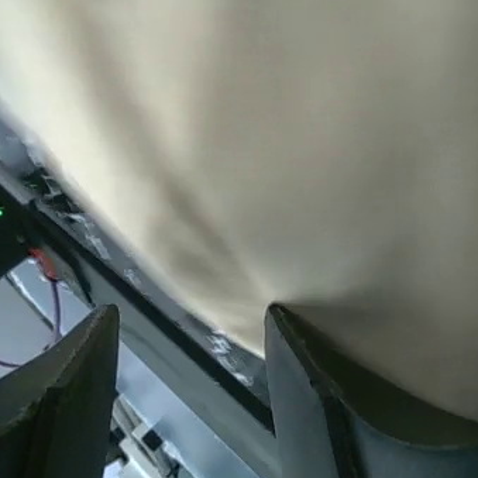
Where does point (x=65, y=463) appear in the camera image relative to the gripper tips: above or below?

below

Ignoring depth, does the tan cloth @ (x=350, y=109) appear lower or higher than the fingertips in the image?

higher

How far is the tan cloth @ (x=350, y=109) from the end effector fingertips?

71 millimeters

